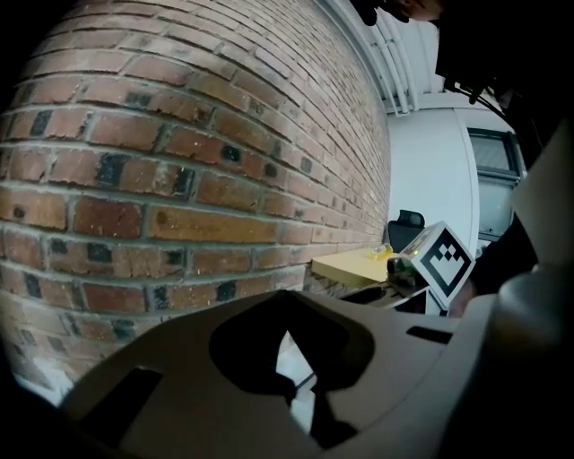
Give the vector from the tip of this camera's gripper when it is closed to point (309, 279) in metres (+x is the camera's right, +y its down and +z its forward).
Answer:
(0.072, 0.115, 0.301)

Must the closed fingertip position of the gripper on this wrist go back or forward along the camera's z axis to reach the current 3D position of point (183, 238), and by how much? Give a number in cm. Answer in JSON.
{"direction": "forward", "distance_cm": 6.2}

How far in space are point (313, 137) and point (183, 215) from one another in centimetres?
36.6

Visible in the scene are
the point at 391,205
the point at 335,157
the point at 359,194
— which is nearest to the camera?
the point at 335,157

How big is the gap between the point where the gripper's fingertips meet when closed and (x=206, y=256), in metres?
0.162

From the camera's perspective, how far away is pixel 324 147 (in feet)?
1.224

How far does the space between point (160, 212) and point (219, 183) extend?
97 millimetres

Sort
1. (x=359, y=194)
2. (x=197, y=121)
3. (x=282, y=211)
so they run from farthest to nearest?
(x=359, y=194), (x=282, y=211), (x=197, y=121)

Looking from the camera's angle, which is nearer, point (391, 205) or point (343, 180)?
point (343, 180)

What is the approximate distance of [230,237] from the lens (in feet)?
0.732

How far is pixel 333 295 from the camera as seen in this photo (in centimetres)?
57.2

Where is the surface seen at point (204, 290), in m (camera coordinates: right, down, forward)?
(-0.137, 0.111, 0.201)

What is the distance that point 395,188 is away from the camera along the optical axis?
55.96 inches

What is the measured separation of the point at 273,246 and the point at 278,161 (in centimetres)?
18.2

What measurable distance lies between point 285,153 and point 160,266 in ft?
1.028

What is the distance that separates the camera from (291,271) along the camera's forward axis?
0.344 metres

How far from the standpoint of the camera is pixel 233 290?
239 mm

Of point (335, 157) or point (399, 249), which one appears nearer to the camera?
point (335, 157)

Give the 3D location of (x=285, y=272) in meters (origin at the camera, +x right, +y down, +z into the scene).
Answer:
(0.002, 0.117, 0.331)

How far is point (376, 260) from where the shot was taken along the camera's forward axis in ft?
1.421

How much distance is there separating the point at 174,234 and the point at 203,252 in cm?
5.2

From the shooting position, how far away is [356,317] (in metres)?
0.054

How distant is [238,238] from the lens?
0.768 feet

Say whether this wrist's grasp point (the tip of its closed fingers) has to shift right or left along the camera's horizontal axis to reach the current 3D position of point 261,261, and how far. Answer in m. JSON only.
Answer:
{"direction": "left", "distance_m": 0.057}

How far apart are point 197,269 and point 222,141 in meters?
0.213

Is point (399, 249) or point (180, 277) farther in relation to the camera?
point (399, 249)

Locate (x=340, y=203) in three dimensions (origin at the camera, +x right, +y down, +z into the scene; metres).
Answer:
(0.208, -0.089, 0.482)
